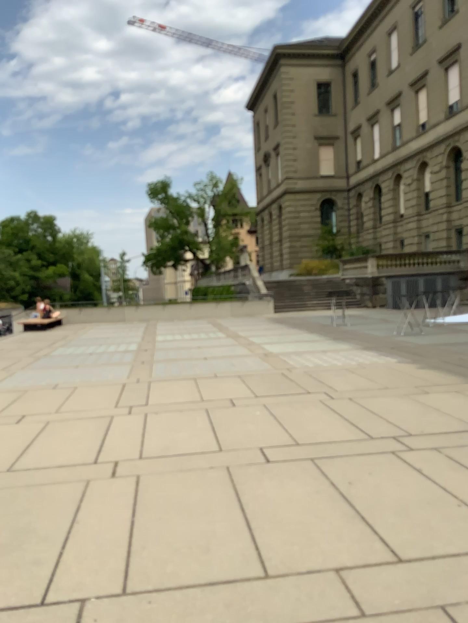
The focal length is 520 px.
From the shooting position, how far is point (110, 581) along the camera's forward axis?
2717 millimetres

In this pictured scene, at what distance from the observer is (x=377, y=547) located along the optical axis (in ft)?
9.67

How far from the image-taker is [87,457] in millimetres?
4738

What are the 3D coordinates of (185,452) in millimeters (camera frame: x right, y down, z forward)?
(-454, 1308, 4711)

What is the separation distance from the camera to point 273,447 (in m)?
4.69

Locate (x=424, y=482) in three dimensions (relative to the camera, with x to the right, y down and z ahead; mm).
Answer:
(1395, 1272, 3805)

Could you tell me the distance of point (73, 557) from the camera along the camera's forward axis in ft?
9.72

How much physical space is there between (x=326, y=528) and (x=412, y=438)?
1883mm

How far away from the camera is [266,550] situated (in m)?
2.97

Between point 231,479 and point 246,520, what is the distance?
71 centimetres

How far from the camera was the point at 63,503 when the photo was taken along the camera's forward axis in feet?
12.2

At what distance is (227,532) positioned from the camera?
3182 mm

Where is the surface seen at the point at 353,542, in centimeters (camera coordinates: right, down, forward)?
(69, 136, 301)

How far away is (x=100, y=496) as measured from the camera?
3.83 metres
